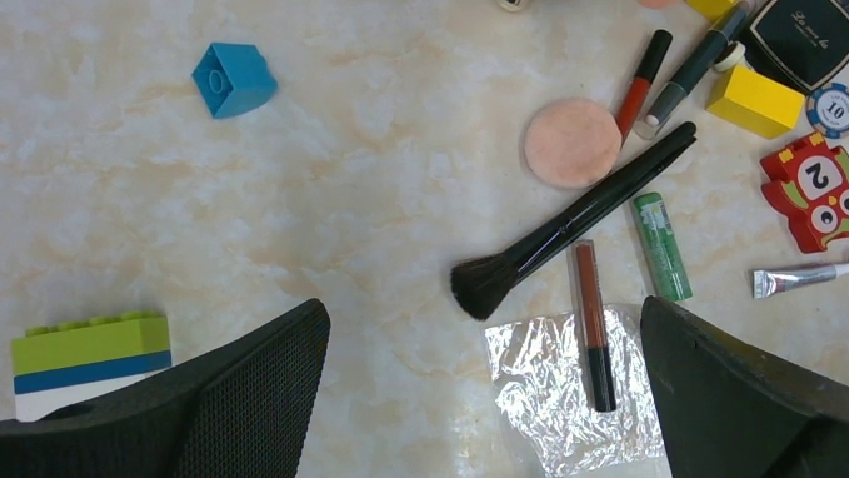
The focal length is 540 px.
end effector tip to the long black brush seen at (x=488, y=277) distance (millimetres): 171
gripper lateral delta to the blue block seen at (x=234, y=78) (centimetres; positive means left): 14
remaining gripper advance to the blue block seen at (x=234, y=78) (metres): 0.18
